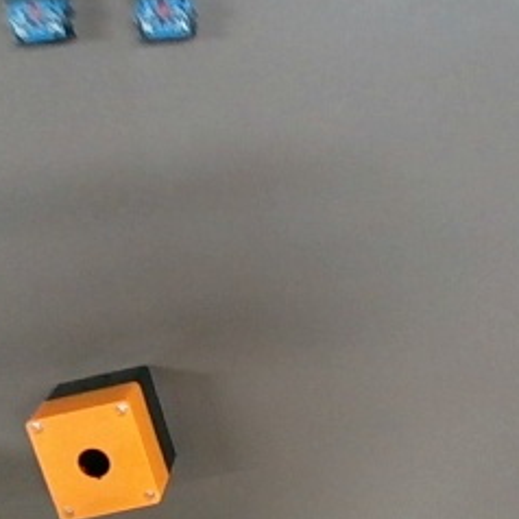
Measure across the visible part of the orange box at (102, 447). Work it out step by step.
True span: about 9.6 cm
Edge pixels: (82, 380), (121, 509)
Span in pixels = sqrt((121 - 82)^2 + (509 - 380)^2) = 135 px
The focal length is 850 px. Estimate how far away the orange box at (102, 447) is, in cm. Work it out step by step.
Distance from the camera = focal length * true span / span in pixels = 850 * 9.6 / 135 = 60.4 cm
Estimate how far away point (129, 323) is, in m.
0.61
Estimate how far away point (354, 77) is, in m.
0.56
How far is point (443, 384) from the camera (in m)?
0.62
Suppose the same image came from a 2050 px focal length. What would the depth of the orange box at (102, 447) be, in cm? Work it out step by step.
Distance from the camera = focal length * true span / span in pixels = 2050 * 9.6 / 135 = 145.8 cm
